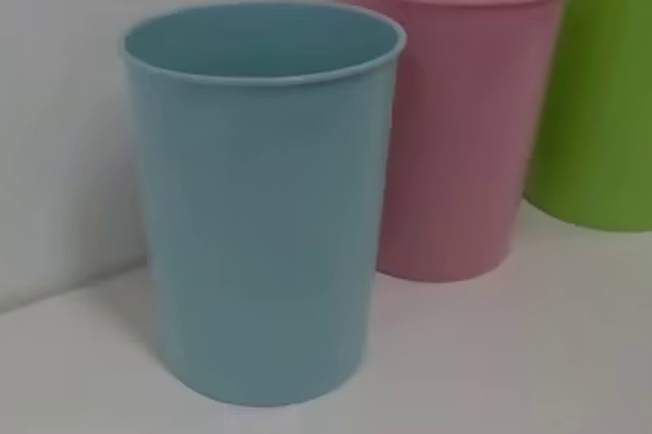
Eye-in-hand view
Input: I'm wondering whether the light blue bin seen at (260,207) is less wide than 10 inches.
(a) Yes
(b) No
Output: (a) Yes
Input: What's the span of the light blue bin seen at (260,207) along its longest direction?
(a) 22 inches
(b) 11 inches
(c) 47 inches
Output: (b) 11 inches
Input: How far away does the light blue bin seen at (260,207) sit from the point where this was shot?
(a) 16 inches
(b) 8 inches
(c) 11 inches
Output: (a) 16 inches
